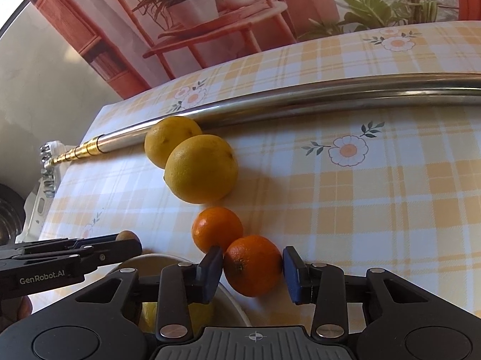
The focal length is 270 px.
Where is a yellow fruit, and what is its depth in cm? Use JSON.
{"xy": [200, 173], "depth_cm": 19.1}
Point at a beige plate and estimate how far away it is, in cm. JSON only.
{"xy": [228, 314], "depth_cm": 15.2}
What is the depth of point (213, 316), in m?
0.157
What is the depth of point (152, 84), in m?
0.822
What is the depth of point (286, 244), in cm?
18.2
